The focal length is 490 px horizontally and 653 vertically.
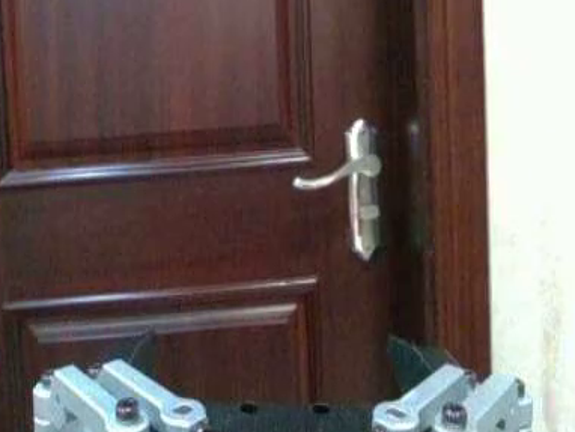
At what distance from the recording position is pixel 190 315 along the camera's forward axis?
0.69 meters

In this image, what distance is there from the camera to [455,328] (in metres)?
0.61

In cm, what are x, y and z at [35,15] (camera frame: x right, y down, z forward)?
(-34.1, -20.4, 63.1)

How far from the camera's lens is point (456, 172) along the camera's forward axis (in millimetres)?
593

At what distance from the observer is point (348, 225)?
0.70 m

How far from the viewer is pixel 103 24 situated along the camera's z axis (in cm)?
64.3

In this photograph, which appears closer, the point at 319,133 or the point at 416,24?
the point at 416,24

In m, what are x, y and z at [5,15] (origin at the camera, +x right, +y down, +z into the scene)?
(-0.381, -0.203, 0.626)

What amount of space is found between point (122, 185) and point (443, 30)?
43.7 cm

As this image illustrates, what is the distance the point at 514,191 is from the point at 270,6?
0.36 m

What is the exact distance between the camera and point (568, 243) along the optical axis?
24.73 inches

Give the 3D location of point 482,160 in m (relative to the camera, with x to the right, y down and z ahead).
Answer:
(0.228, -0.050, 0.591)

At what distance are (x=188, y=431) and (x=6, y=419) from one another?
0.68 m

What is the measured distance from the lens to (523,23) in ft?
1.99

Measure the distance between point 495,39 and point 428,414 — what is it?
0.55 m

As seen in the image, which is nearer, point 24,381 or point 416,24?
point 416,24

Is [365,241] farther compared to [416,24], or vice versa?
[365,241]

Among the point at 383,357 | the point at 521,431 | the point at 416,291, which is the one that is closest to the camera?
the point at 521,431

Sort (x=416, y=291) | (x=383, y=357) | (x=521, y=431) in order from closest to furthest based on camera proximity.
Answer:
(x=521, y=431) < (x=416, y=291) < (x=383, y=357)

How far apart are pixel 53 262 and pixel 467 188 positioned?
0.54 meters

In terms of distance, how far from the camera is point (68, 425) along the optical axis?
0.502ft

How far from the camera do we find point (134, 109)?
0.66 meters

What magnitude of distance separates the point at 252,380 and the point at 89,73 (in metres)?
0.39
